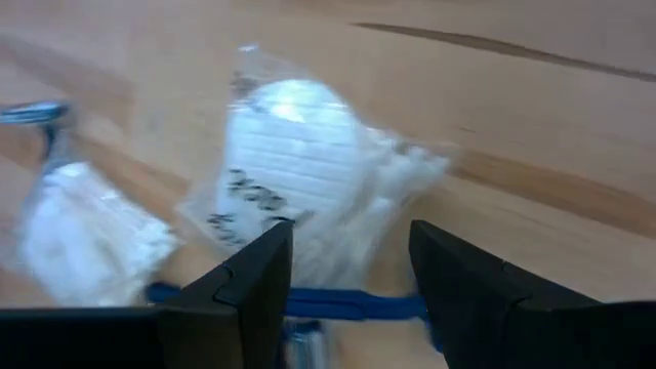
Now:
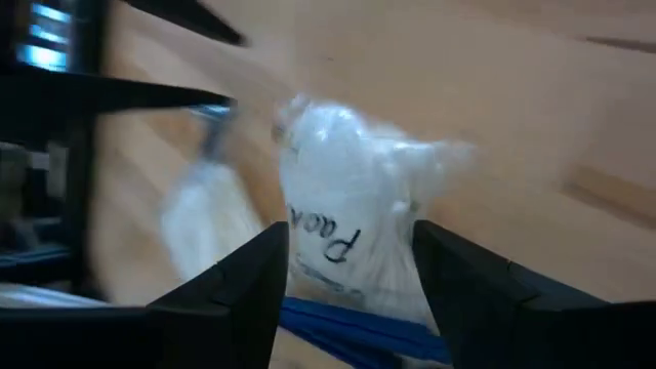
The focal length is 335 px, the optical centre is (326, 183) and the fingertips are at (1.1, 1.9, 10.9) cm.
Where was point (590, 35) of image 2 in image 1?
[358, 21]
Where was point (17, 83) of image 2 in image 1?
out of view
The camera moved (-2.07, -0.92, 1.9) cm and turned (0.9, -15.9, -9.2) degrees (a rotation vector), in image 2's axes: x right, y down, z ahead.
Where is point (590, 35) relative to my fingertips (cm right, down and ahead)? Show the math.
Match in image 1: (358, 21)
Lens distortion: small
With the camera's turn undone = (358, 21) rotated by (-0.9, 15.9, 9.2) degrees = (484, 30)
Disparity in x = 484 - 590 = -106 px
Pixels from centre = 484 - 326 = 158 px
Depth = (focal length * move right - pixels from centre * move ahead) / disparity = (335 * (-2.07) - 158 * 1.9) / (-106) = (-693.45 - 300.2) / (-106) = -993.65 / (-106) = 9.4 cm
Right of the camera = (x - centre x) * depth / focal length = (590 - 326) * 9.4 / 335 = 7.4 cm
Down from the camera = (y - centre y) * depth / focal length = (35 - 183) * 9.4 / 335 = -4.2 cm
Offset = (right, down, depth) - fingertips = (7.4, -4.2, 9.4) - (1.1, 1.9, 10.9) = (6.3, -6.1, -1.5) cm
Is that point where the fingertips would close? no
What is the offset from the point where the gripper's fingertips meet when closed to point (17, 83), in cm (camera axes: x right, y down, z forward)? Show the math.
Match in image 1: out of view, so can't triangulate
Depth ~ 11.3 cm
Right of the camera ~ -10.6 cm
Down from the camera ~ -3.4 cm
Offset = (right, down, depth) - fingertips = (-10.6, -3.4, 11.3) - (1.1, 1.9, 10.9) = (-11.7, -5.3, 0.4) cm
Is that point where the fingertips would close? no
